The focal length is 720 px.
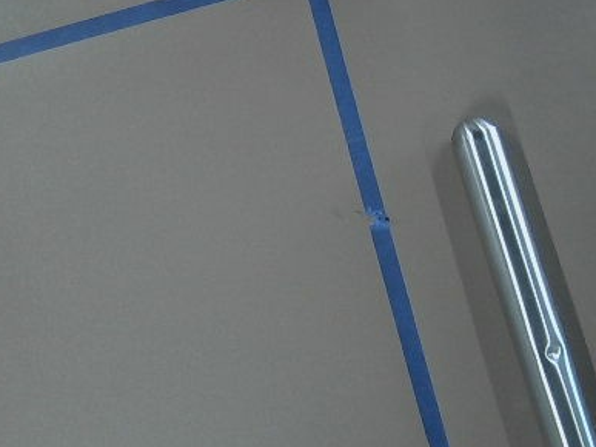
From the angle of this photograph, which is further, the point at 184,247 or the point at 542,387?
the point at 184,247

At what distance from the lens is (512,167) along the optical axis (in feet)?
1.144

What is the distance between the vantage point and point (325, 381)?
1.209ft

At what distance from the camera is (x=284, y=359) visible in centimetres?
37.0

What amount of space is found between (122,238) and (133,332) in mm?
49

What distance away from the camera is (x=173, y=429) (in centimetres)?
37.5

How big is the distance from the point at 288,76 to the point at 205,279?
114 millimetres

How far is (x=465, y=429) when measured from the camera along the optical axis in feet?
1.191

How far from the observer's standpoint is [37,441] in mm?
380

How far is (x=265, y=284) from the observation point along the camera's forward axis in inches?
14.59

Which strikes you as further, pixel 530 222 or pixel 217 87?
pixel 217 87

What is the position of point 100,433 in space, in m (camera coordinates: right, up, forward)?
(-0.101, -0.108, 0.378)

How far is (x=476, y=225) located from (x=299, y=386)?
0.121 metres

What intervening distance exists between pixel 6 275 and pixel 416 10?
253 millimetres

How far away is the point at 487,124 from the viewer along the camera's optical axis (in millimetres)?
345

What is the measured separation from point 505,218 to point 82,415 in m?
0.237

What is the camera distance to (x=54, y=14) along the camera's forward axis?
1.241 ft

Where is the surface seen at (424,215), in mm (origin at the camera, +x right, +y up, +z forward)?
(65, 4, 364)

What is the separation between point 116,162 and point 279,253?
9.7cm

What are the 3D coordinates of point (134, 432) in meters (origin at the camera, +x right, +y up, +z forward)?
(-0.084, -0.107, 0.376)

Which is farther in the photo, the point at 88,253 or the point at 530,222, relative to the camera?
the point at 88,253
